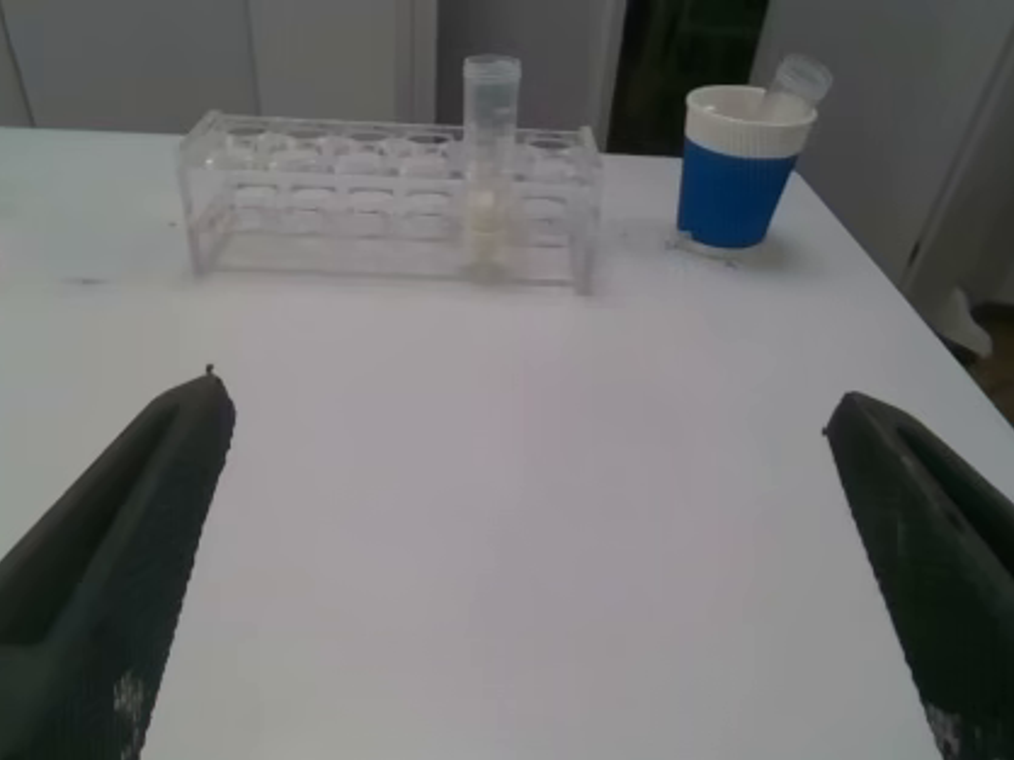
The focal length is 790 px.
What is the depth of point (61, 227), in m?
0.513
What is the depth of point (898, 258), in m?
1.549
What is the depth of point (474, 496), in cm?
32.8
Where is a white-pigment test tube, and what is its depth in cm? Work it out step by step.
Location: (491, 166)
Edge pixels: (489, 280), (492, 57)
Size in pixels = √((492 - 489)² + (280 - 57)²) = 223 px
Actual size ≈ 12.2 cm
Depth = focal length · actual size / size in pixels = 790 · 12.2 / 223 = 43.2 cm
